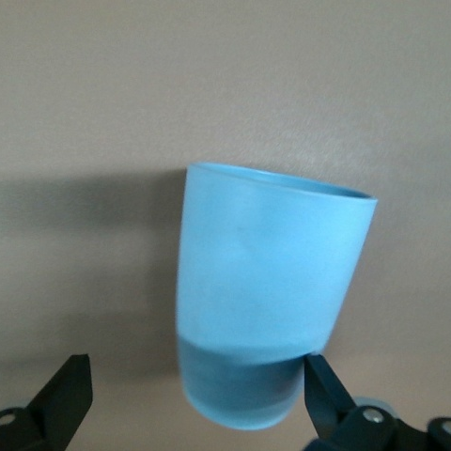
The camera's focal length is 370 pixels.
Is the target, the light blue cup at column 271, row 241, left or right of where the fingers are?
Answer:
Right, judging by the image.
